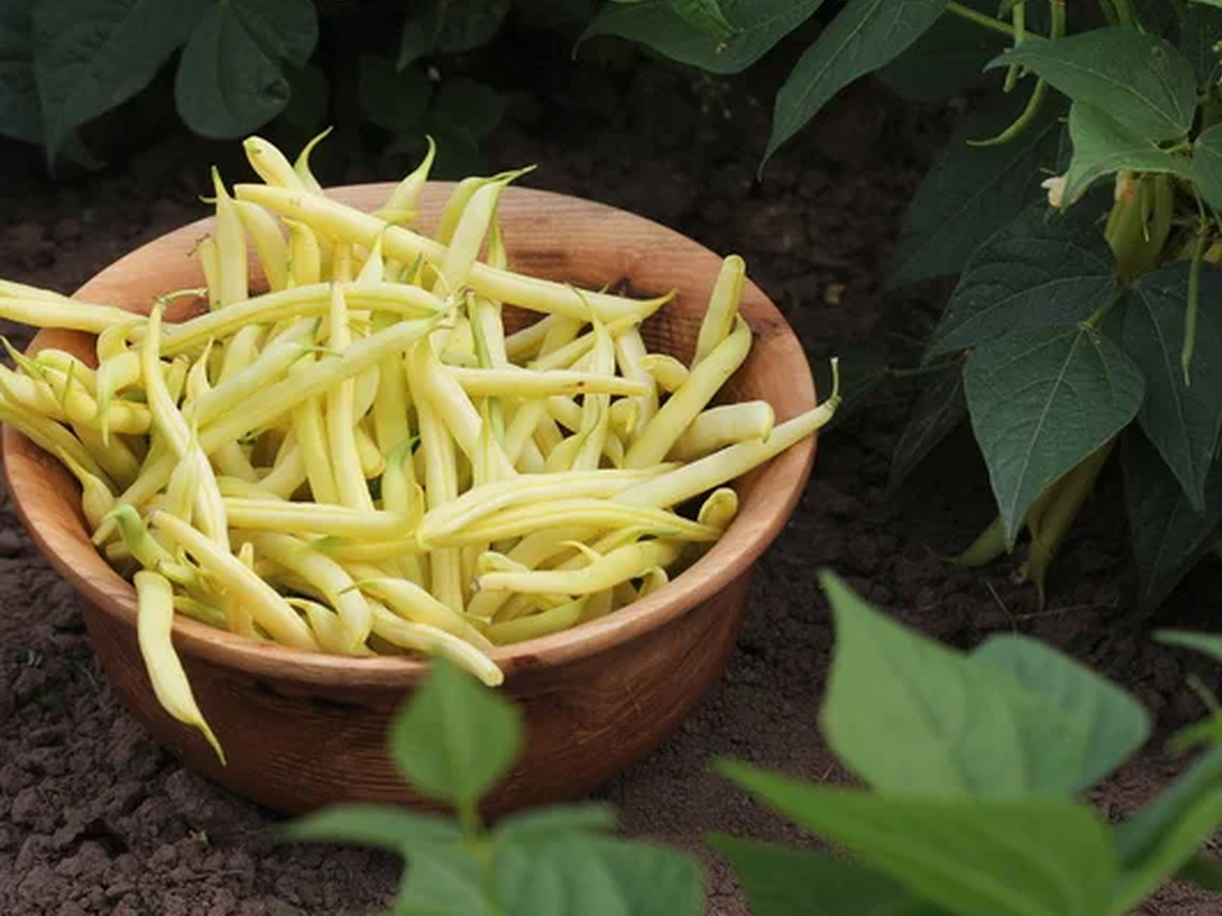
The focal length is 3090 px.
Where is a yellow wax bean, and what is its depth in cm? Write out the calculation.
Pixel: (438, 254)
Endpoints: (235, 189), (650, 314)
Span in pixels = √((650 − 235)² + (314 − 189)²) = 433 px
Real span ≈ 13.0 cm
Distance = focal length × real span / span in pixels = 3090 × 13.0 / 433 = 92.8 cm
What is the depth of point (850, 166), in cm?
123.6
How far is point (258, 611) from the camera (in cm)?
82.6
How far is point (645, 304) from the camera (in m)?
0.946
